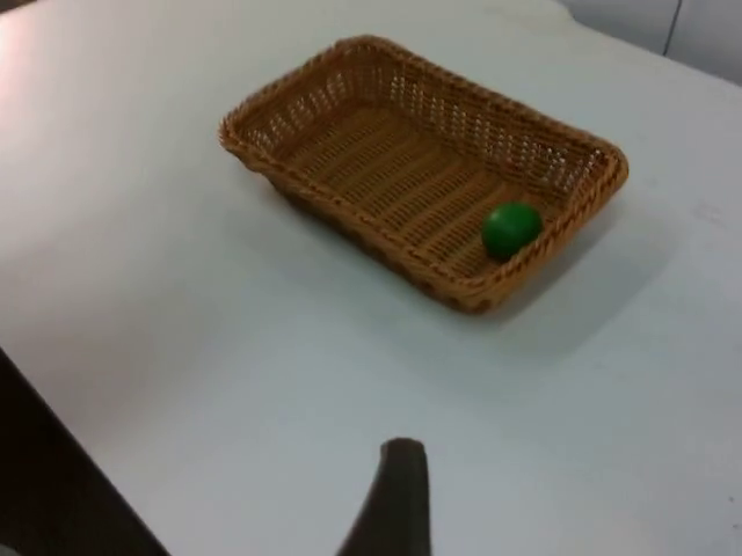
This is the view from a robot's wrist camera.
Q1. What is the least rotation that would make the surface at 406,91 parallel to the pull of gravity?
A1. 13°

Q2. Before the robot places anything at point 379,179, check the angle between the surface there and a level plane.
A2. 0°

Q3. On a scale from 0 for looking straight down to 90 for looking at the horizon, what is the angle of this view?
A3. 44°

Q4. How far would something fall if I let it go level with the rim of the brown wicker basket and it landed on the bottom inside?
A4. 0.055 meters

